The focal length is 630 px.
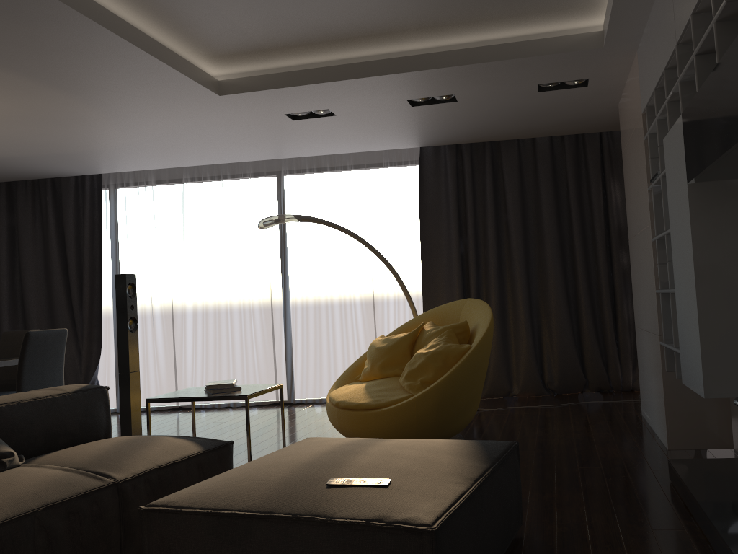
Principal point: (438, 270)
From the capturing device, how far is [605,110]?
5.28 metres

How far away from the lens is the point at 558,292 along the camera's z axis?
6.12m

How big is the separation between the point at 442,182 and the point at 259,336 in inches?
99.5

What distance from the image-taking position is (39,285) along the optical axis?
6.80 m

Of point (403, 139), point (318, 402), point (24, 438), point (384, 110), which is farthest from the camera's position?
point (318, 402)

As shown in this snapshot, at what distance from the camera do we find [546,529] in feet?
8.88

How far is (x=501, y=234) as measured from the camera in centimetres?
630

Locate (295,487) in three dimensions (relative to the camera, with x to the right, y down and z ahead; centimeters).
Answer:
(-47, 71, 208)

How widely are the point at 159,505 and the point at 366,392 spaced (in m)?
2.24

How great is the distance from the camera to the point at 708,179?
2.76 m

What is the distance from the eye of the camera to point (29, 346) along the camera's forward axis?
4211 millimetres

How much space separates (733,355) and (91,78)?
396 centimetres

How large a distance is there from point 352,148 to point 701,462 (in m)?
4.16

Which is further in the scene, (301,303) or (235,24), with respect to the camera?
(301,303)

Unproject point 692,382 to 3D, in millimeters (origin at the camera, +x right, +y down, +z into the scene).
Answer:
(1214, 535, 3029)

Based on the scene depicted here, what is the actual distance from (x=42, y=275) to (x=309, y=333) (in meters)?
2.97

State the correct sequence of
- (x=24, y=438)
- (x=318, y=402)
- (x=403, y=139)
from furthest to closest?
1. (x=318, y=402)
2. (x=403, y=139)
3. (x=24, y=438)

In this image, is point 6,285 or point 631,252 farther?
point 6,285

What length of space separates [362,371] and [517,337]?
195 cm

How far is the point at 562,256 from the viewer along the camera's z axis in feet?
20.3

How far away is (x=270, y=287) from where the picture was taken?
22.1 ft

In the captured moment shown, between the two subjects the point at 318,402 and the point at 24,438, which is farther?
the point at 318,402

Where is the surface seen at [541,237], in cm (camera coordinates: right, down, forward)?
(101, -32, 620)
